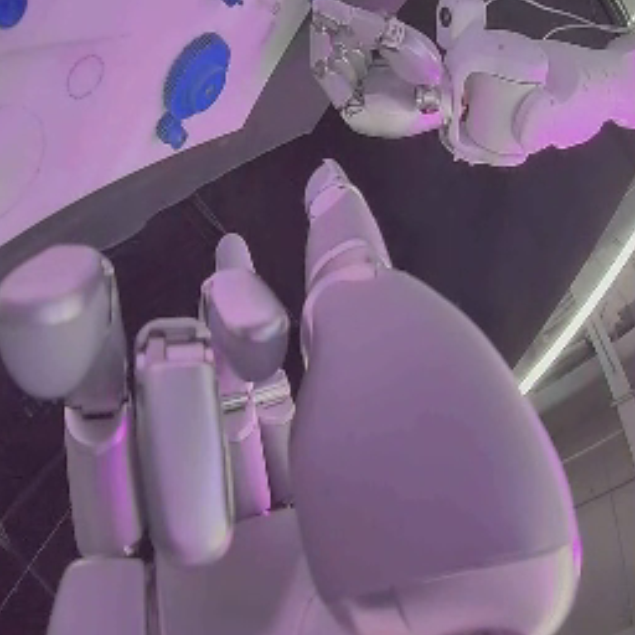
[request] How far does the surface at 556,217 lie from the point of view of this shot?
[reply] 104.6 centimeters
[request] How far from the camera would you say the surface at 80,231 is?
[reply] 23.7 centimeters
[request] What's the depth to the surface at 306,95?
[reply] 53.4 centimeters
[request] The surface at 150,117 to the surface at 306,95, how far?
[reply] 38.4 centimeters
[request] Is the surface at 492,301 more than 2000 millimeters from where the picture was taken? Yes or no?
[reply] no
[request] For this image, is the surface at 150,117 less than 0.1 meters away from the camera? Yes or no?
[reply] no
